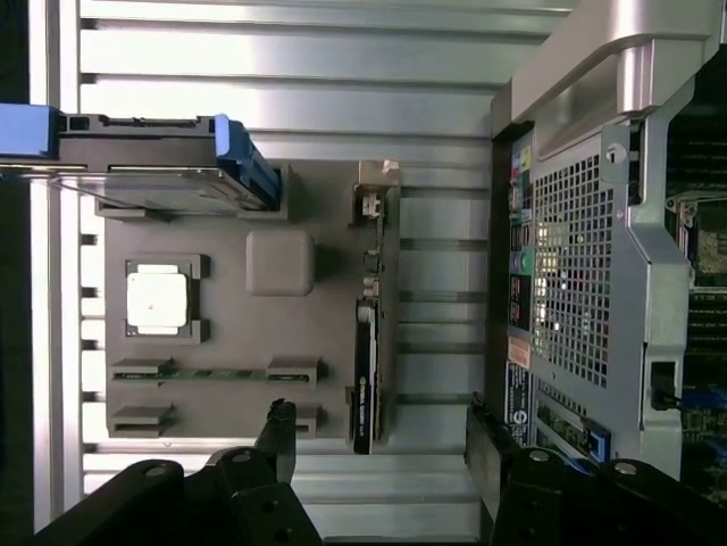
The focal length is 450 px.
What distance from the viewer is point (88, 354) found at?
13.28 inches

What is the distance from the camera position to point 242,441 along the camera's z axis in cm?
34.0

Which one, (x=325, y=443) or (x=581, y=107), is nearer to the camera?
(x=581, y=107)

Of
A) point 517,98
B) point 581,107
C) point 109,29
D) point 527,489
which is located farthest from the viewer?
point 109,29

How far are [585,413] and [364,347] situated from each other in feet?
0.396

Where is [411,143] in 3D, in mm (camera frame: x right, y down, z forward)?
(37, -102, 339)

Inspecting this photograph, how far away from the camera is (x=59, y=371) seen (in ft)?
1.112

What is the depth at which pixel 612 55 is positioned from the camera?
0.625ft

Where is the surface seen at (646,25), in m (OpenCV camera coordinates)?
(0.112, -0.099, 0.174)

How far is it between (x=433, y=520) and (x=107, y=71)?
1.397 feet

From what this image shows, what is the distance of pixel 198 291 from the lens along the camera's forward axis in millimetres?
328

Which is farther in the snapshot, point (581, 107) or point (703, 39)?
point (581, 107)

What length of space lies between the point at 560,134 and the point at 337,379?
224mm

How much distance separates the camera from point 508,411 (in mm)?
330

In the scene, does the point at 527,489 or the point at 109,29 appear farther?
the point at 109,29

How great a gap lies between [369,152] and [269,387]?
0.626 ft

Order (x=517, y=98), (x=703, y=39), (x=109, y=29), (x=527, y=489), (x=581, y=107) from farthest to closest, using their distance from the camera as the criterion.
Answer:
(x=109, y=29) → (x=517, y=98) → (x=581, y=107) → (x=703, y=39) → (x=527, y=489)

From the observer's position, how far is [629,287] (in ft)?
0.615

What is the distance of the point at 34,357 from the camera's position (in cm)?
33.6

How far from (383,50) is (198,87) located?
142 mm

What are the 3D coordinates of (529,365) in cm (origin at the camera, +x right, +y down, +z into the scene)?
(10.9, 5.7, 28.9)

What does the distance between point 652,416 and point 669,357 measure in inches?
0.98

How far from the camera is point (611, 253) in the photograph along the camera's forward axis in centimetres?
20.1
